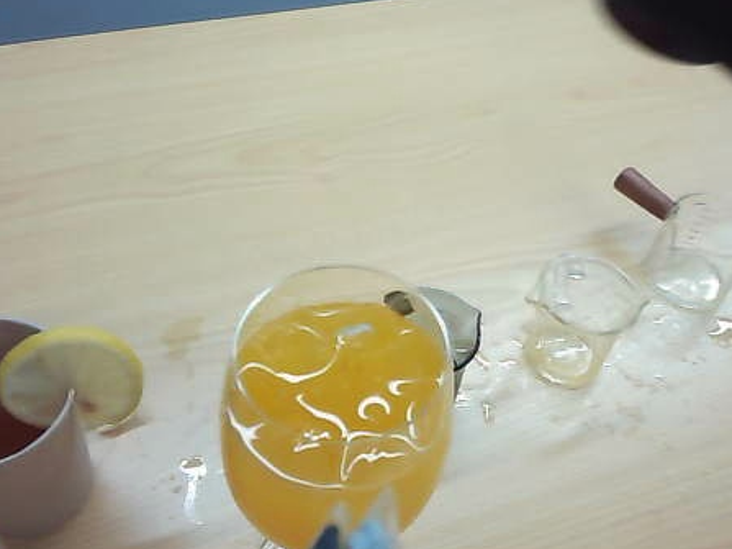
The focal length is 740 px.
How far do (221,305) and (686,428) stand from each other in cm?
29.5

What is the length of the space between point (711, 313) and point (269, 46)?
0.43 metres

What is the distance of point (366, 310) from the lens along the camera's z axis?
0.25 m

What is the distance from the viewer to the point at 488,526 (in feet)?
1.29

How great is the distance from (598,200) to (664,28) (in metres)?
0.36

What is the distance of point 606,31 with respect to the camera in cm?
72.4

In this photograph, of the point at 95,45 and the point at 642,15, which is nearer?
the point at 642,15

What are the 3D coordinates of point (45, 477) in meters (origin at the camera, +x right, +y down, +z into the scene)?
(-0.138, 0.088, 0.337)

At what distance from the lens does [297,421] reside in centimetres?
22.6

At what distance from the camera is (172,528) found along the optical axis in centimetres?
38.6

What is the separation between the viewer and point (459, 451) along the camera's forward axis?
42.1 cm

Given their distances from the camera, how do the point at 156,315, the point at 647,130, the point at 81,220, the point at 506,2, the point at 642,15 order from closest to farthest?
the point at 642,15 → the point at 156,315 → the point at 81,220 → the point at 647,130 → the point at 506,2

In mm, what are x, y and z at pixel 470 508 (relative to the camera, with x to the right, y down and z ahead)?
(56, 126, 399)

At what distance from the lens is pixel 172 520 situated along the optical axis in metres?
0.39

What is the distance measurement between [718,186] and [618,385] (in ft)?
0.76

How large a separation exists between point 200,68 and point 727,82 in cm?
48.2

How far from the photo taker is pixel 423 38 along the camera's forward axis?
69.4cm

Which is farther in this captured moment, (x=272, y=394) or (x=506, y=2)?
(x=506, y=2)

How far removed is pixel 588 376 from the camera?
457 millimetres

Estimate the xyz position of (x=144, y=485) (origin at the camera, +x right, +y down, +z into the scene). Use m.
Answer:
(-0.115, 0.110, 0.401)

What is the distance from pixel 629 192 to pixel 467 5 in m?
0.32

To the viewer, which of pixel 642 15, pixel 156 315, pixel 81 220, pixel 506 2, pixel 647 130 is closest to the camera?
pixel 642 15

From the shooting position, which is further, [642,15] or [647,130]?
[647,130]
